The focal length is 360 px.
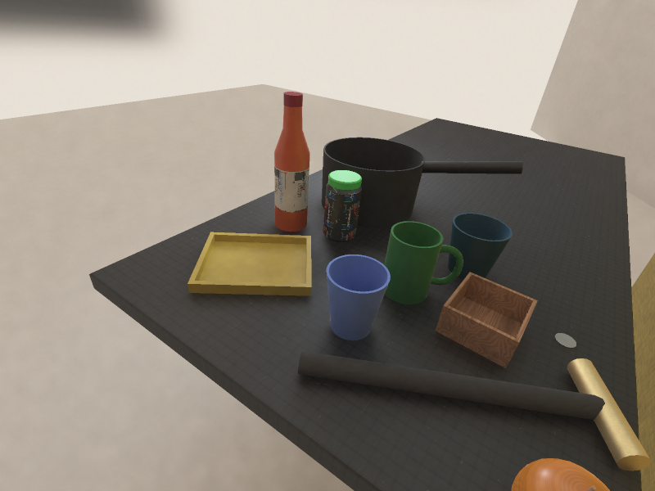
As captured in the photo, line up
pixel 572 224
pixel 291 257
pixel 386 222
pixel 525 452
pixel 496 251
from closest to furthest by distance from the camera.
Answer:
pixel 525 452, pixel 496 251, pixel 291 257, pixel 386 222, pixel 572 224

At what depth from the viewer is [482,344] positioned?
438 mm

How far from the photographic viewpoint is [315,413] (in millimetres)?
366

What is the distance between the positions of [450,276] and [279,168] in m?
0.32

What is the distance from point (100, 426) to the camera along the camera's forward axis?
1.09 meters

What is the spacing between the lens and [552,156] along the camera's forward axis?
1168mm

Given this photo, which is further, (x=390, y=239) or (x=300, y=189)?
(x=300, y=189)

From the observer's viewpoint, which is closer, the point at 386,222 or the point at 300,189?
the point at 300,189

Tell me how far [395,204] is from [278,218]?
219 mm

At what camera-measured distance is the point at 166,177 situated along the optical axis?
264.8 centimetres

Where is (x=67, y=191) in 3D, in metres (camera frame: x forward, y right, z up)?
(2.358, -1.690, 0.349)

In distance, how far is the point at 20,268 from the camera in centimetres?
168.7

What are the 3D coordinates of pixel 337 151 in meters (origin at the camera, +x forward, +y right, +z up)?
(0.783, 0.022, 0.202)

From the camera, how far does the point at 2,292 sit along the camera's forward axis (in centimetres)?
154.4

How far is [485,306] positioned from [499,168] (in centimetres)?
26.7

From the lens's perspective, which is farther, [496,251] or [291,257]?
[291,257]

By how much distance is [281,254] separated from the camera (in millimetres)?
592

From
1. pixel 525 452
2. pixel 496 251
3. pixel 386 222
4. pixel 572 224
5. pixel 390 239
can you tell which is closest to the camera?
pixel 525 452

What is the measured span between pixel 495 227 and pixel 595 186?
0.60m

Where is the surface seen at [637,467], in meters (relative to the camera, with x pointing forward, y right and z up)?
(0.335, 0.287, -0.206)

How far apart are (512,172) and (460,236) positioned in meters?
0.20

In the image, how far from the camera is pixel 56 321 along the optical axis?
4.698ft

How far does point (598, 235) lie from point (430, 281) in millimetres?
467
